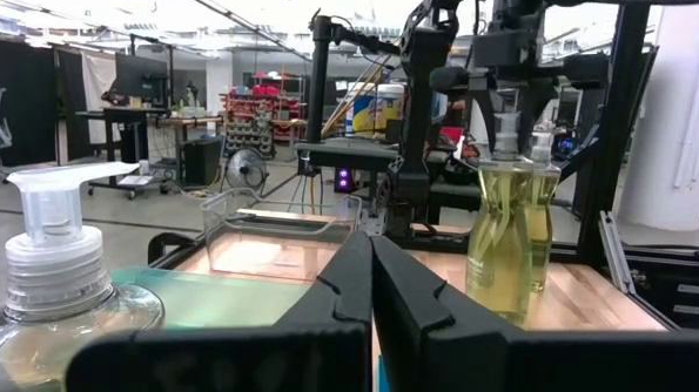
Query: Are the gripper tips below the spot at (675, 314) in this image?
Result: no
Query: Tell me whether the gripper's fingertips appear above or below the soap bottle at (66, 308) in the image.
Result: above
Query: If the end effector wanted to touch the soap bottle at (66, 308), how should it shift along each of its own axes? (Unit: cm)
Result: left 10.3 centimeters; down 2.8 centimeters; forward 0.9 centimeters
